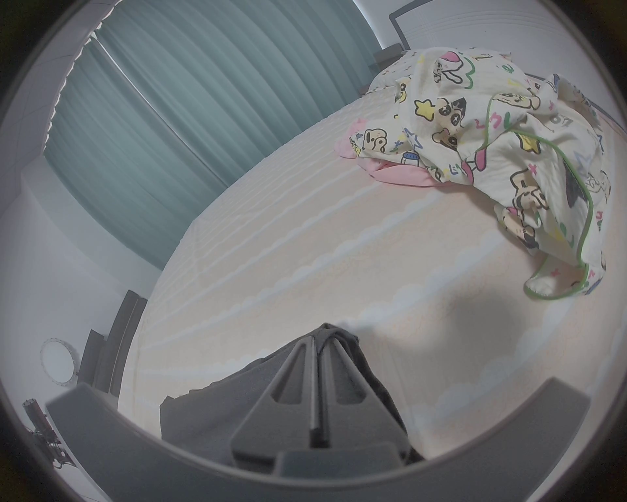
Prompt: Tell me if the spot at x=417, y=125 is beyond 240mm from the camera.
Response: No

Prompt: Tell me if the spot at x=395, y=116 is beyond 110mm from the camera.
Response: Yes

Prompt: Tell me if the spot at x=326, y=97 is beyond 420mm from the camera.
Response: Yes

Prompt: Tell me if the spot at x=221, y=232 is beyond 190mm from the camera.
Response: Yes

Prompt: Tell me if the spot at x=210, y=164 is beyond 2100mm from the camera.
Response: No

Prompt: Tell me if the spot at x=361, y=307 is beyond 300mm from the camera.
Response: No

